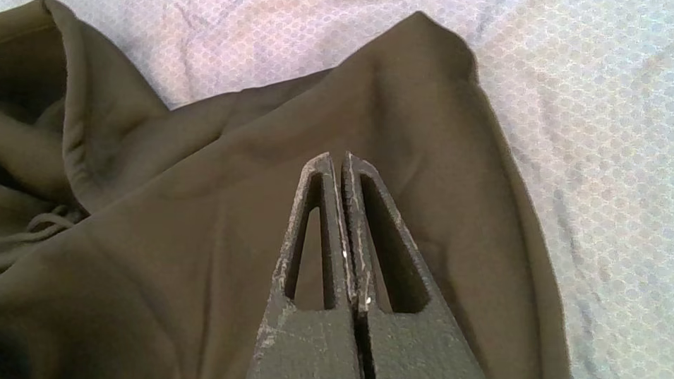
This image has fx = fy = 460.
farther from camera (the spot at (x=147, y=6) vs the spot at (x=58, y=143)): spot at (x=147, y=6)
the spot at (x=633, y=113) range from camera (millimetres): 287
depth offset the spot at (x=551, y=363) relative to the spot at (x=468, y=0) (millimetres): -58
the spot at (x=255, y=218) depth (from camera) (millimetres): 291
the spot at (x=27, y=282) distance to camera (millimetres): 278
